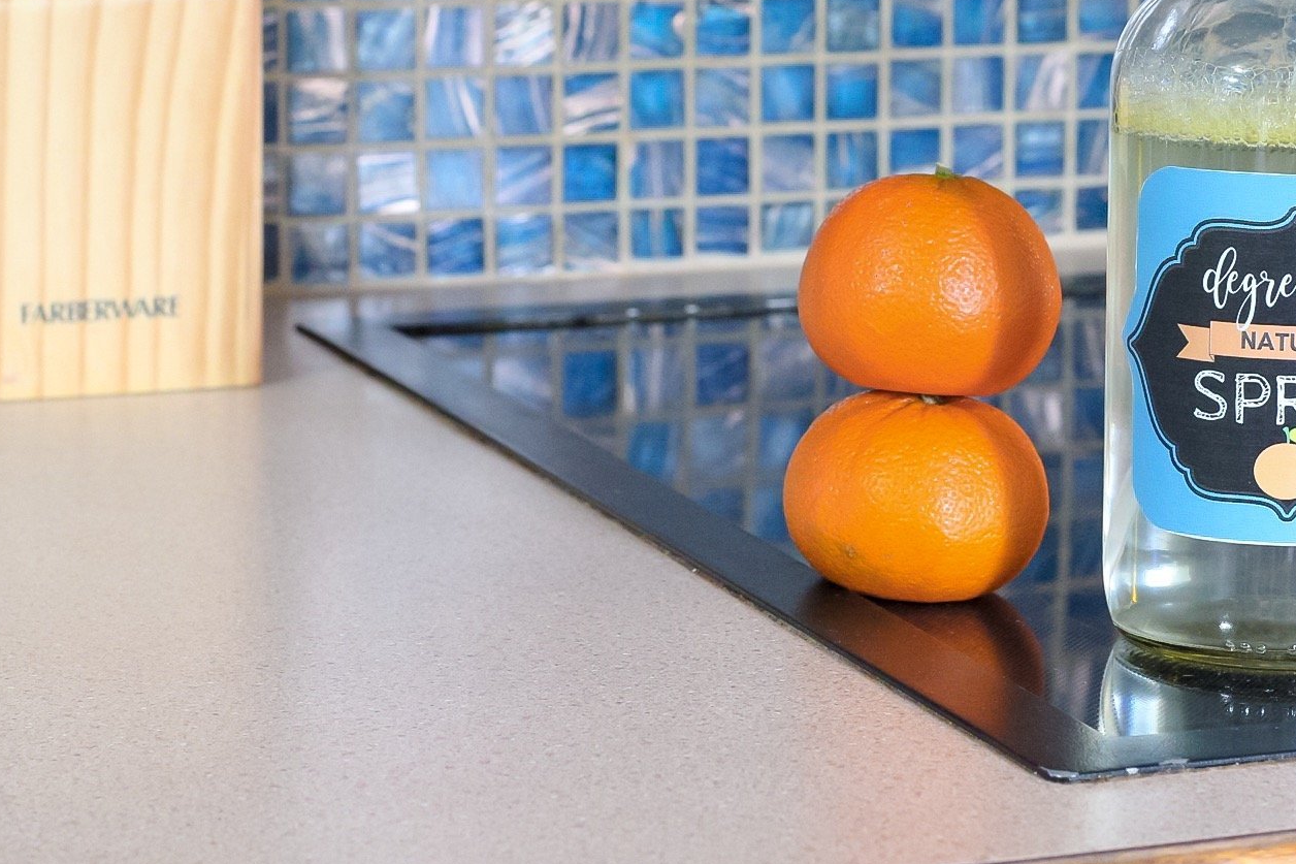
Find the depth of the blue bottle label near column 1288, row 354. Use m. Format: JSON
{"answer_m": 0.789}
Please check if the orange fruit near column 930, row 286's width goes beyond 0.04m. Format: JSON
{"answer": true}
